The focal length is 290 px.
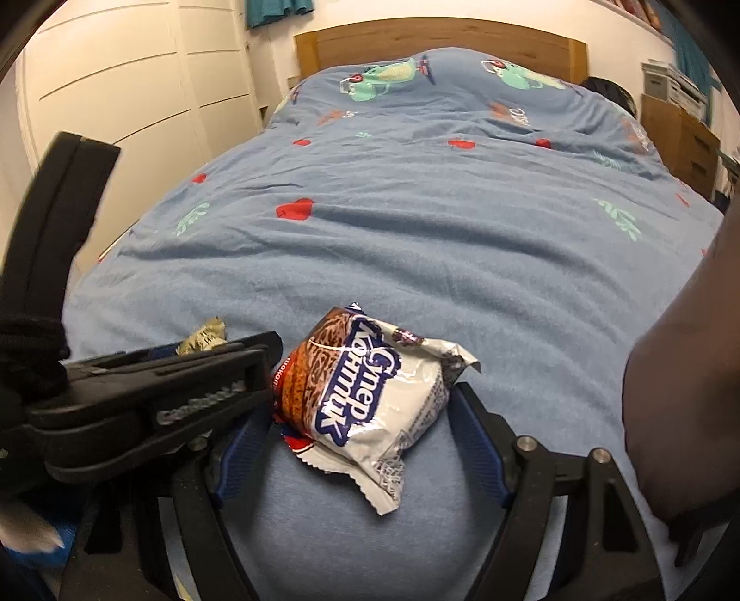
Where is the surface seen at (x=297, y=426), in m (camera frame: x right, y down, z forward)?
(-0.024, 0.044, 0.099)

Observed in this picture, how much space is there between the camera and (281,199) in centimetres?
28.2

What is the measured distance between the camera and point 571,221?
0.195 meters

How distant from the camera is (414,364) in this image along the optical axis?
105 millimetres

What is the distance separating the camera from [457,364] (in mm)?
104

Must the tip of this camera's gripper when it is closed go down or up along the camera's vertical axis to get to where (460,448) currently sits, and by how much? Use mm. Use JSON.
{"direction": "down", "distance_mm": 19}

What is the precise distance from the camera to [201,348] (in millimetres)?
129

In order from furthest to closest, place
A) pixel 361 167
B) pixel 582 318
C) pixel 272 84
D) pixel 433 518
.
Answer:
pixel 272 84, pixel 361 167, pixel 582 318, pixel 433 518

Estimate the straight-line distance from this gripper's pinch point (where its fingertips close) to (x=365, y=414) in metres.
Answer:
0.037

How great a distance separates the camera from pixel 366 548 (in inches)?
3.12

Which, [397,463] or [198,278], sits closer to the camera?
[397,463]

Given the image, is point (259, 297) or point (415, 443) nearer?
point (415, 443)

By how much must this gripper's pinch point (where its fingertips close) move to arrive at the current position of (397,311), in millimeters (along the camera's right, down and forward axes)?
(18, -36, 28)

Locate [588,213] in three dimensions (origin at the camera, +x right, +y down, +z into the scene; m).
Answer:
(0.226, -0.096, 0.206)

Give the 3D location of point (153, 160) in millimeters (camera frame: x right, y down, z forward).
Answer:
(-739, -532, 701)

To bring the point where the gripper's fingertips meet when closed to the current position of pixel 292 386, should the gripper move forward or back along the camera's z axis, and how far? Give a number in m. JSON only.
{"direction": "back", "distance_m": 0.026}

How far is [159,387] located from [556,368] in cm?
16.1

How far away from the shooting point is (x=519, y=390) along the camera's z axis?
0.376ft

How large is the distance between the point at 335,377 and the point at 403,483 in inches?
1.99

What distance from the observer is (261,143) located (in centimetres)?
62.8

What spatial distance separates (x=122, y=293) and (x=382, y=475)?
303 mm

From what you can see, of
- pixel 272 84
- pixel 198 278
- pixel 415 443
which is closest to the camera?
pixel 415 443

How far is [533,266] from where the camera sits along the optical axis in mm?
166

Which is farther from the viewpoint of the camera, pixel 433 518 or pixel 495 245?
pixel 495 245

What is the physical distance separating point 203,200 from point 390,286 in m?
0.375

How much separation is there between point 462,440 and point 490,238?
0.147 m

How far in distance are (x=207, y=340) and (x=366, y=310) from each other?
8.8cm
